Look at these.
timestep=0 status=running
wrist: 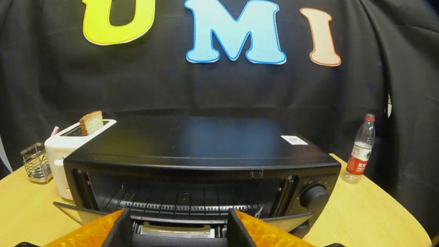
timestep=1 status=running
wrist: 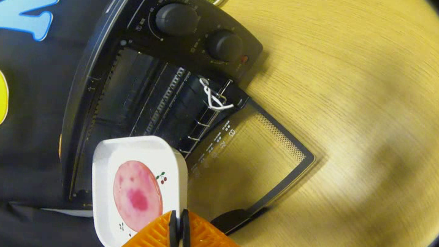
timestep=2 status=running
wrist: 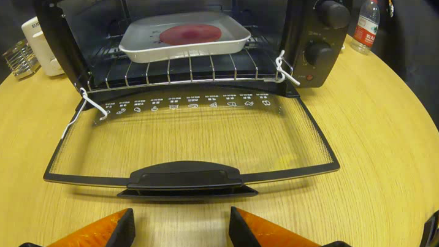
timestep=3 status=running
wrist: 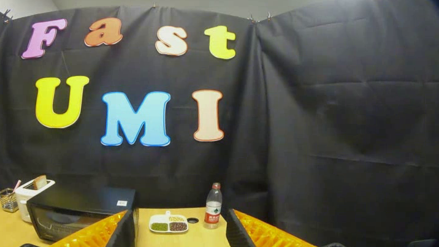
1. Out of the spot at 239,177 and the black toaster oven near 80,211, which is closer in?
Measured from the camera, the closer of the spot at 239,177 and the black toaster oven near 80,211 is the black toaster oven near 80,211.
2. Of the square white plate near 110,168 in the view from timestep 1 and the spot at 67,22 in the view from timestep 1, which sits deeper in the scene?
Of the square white plate near 110,168 in the view from timestep 1 and the spot at 67,22 in the view from timestep 1, the camera is farther from the spot at 67,22 in the view from timestep 1.
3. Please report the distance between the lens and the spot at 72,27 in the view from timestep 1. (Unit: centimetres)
The distance between the lens and the spot at 72,27 in the view from timestep 1 is 42.6 centimeters.
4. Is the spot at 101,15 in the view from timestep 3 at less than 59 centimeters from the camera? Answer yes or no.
no
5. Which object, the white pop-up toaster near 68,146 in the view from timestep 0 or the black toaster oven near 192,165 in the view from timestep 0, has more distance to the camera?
Checking the white pop-up toaster near 68,146 in the view from timestep 0 against the black toaster oven near 192,165 in the view from timestep 0, the farther from the camera turns out to be the white pop-up toaster.
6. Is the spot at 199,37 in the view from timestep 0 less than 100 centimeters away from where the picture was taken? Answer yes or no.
yes
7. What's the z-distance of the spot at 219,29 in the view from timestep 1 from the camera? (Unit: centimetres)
From where the picture was taken, the spot at 219,29 in the view from timestep 1 is about 18.8 centimeters away.
